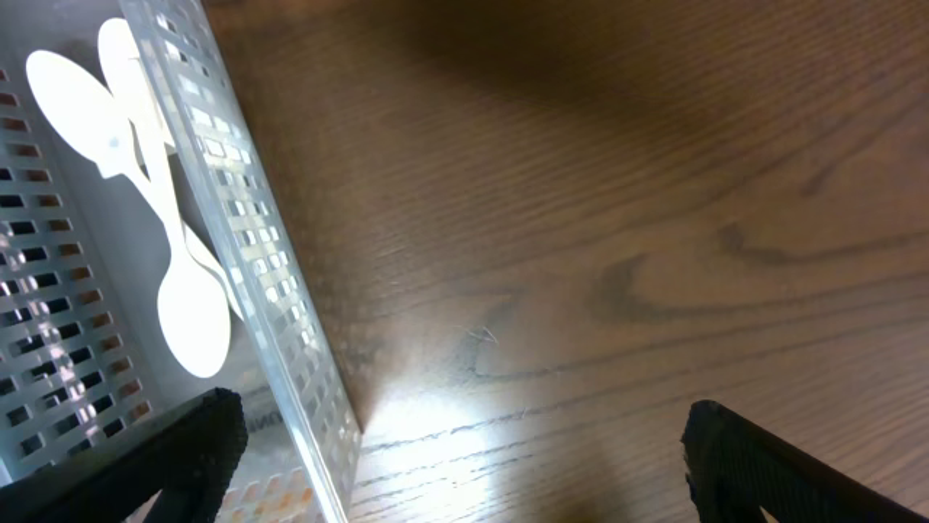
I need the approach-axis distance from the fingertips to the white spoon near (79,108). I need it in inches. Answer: 6.9
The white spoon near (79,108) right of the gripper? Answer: no
